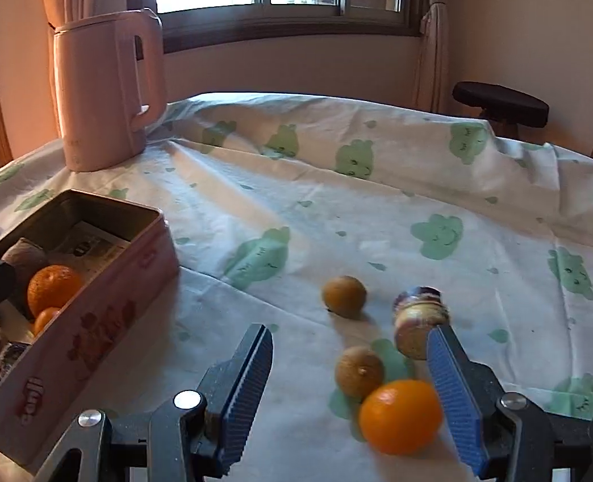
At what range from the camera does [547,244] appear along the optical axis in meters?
0.255

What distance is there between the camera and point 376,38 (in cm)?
168.6

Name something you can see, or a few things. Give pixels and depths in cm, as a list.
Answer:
- orange fruit (401, 415): 12.9 cm
- tablecloth (514, 259): 23.9 cm

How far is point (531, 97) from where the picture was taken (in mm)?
1648

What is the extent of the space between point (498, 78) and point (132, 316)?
8.195 feet

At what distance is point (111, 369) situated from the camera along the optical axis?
0.182 metres

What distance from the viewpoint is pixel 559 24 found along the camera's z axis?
4.555ft

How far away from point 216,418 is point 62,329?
0.465 feet

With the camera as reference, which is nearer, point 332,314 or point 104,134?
point 332,314

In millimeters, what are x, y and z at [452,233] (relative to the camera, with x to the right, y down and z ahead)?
(132, -7, 275)

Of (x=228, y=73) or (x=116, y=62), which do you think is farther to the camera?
(x=228, y=73)

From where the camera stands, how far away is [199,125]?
17.44 inches

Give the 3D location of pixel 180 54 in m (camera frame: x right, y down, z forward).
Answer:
(-0.440, -0.664, 1.084)

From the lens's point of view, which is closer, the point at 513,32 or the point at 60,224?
the point at 60,224

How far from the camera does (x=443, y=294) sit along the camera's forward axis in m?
0.220

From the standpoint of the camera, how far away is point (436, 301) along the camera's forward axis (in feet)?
0.582

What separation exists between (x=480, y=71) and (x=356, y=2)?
1.016m

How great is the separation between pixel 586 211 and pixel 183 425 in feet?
1.193
